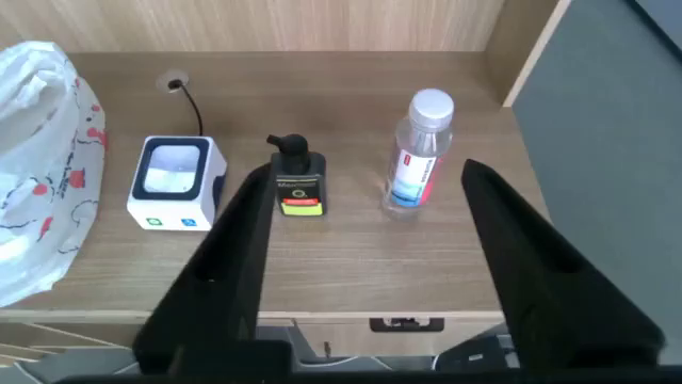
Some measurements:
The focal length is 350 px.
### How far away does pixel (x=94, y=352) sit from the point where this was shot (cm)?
approx. 102.4 cm

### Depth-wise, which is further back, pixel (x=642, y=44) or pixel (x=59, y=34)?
pixel (x=642, y=44)

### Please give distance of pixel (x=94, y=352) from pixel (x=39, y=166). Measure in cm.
approx. 90.5 cm

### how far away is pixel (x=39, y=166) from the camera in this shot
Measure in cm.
approx. 38.6 cm

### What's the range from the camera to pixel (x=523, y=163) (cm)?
approx. 55.2 cm

